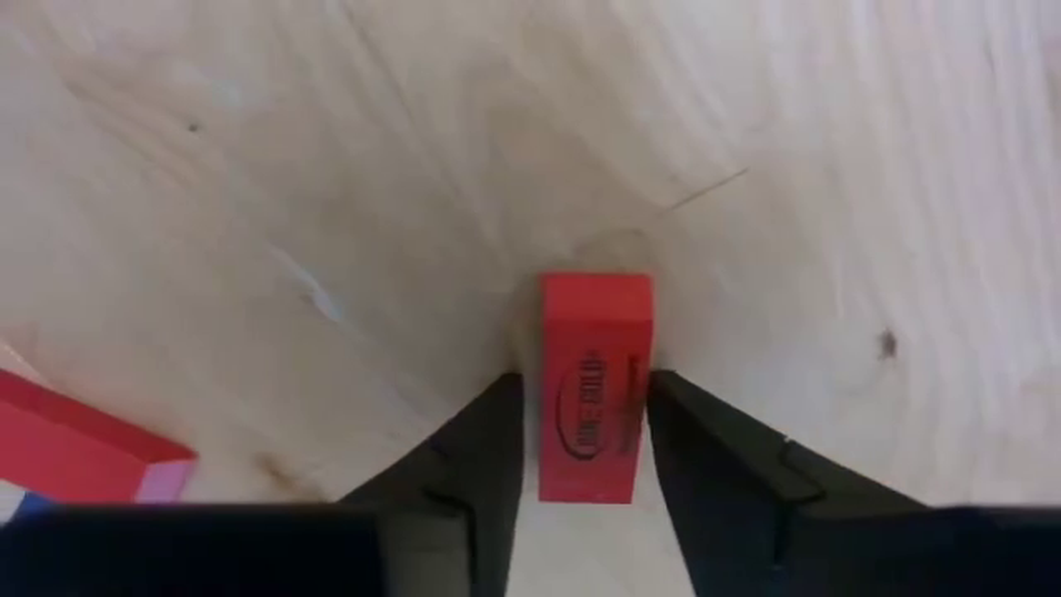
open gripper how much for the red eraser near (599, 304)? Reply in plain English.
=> roughly 0.018 metres
